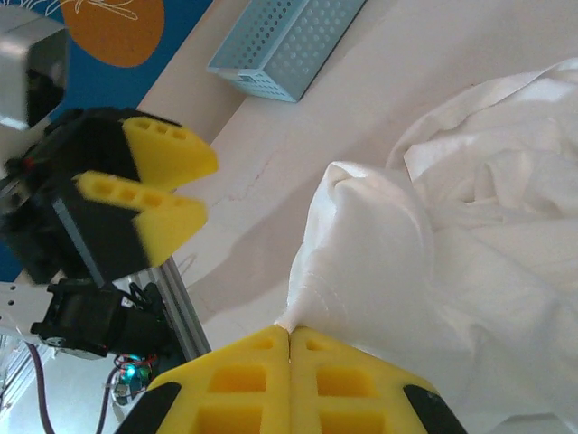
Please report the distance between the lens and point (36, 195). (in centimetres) Approx. 16.6cm.
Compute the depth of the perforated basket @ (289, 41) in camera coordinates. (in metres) Approx. 0.490m.
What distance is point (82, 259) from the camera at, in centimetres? Approx. 19.1cm.
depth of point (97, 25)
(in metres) Approx. 0.568m.
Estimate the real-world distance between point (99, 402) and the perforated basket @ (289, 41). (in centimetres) Approx. 59.8cm.
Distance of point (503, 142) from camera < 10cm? No.
